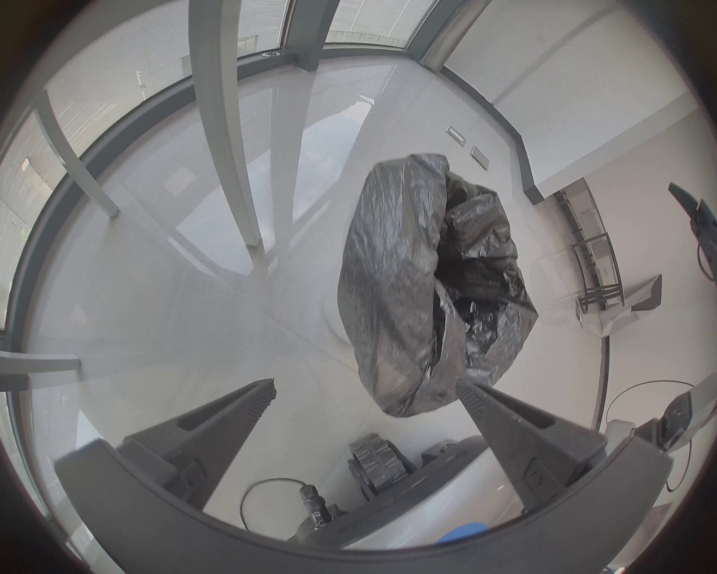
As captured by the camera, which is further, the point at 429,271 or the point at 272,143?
the point at 272,143

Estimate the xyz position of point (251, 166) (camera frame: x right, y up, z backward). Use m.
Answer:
(-0.240, 0.273, -0.354)

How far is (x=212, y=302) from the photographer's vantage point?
28.3 cm

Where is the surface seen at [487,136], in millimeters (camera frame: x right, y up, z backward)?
(902, 1066, -975)

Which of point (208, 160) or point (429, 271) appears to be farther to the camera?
point (208, 160)

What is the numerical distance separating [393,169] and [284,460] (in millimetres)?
452

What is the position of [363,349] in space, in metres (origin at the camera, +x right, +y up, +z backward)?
(0.003, -0.038, -0.119)

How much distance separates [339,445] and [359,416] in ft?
0.228

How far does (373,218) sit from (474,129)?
1.452 metres

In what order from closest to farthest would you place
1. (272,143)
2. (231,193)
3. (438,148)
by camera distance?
(231,193), (272,143), (438,148)

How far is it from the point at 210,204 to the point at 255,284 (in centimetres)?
19.7

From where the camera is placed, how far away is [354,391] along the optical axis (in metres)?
0.339

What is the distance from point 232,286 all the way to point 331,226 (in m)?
0.226

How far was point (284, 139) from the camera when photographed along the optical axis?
1.299ft

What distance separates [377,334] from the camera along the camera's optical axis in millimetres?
114

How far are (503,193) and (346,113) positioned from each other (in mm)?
827

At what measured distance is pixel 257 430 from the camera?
26.5cm

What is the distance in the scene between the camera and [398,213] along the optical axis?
0.125 meters

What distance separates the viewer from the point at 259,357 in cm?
29.4

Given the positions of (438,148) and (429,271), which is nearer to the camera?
(429,271)

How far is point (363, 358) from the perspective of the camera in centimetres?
12.2

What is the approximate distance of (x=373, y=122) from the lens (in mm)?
532

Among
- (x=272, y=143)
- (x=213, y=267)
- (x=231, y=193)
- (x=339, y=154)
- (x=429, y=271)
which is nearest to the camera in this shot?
(x=429, y=271)
